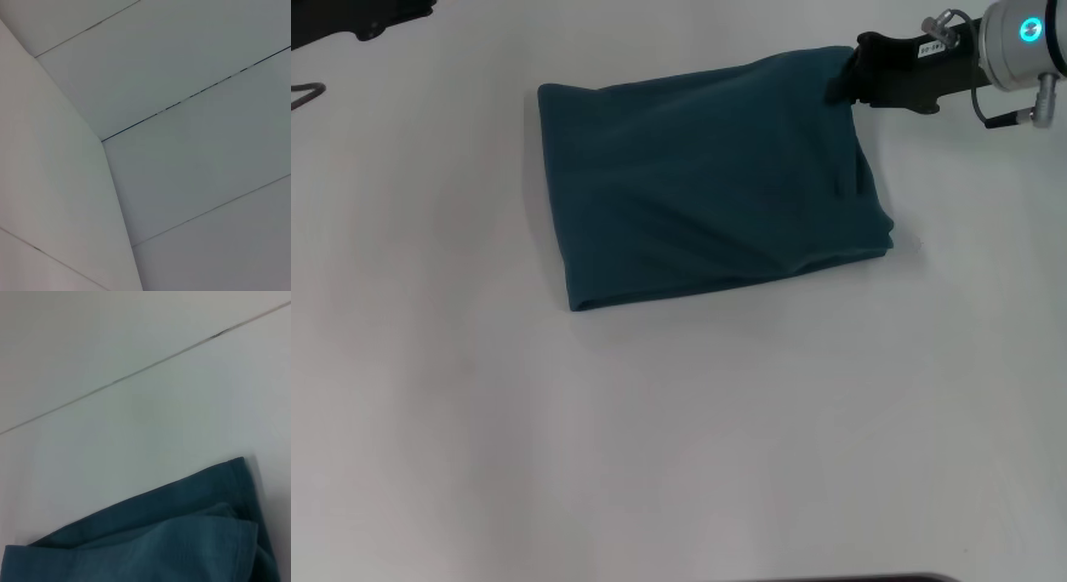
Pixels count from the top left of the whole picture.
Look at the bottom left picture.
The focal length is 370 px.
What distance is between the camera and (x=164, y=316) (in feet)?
1.20

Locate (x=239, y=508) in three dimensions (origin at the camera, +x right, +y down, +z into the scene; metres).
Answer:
(0.062, 0.047, 0.245)

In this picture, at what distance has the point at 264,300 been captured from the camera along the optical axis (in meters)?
0.30

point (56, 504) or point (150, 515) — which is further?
point (56, 504)

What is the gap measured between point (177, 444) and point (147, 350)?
0.12 meters

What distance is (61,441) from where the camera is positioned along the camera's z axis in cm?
39.7

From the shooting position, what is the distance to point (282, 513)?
0.770ft

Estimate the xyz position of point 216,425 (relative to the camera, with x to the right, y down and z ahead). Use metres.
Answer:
(0.055, -0.008, 0.286)

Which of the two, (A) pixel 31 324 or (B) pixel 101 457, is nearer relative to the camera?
(B) pixel 101 457

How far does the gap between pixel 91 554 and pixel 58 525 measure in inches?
2.60

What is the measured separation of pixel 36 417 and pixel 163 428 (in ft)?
0.63

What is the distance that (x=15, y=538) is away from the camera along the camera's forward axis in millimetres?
384

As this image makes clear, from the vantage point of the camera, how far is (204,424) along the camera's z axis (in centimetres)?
29.3

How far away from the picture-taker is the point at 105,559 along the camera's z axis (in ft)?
0.93

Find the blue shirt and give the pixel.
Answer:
(180,534)

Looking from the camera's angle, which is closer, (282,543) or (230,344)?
(282,543)

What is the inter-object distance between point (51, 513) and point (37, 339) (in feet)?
0.85

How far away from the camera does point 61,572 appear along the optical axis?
31.3cm
